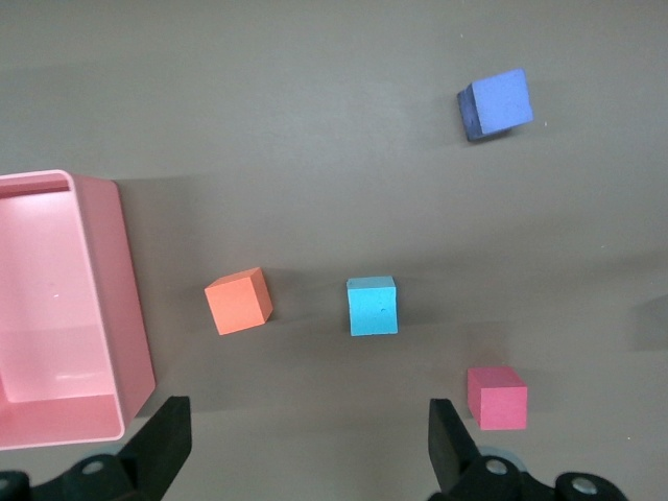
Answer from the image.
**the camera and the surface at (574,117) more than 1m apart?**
nope

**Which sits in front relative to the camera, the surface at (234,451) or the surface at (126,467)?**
Going with the surface at (126,467).

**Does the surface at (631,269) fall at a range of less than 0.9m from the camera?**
yep

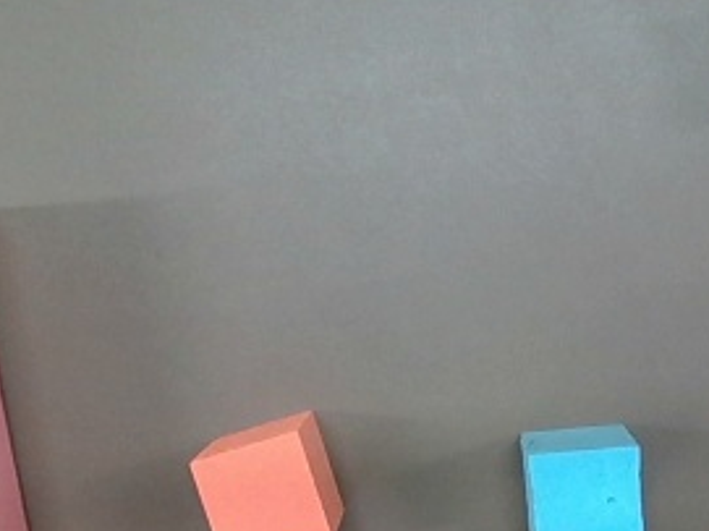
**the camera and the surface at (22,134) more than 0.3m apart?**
yep

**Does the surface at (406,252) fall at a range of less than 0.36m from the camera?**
nope

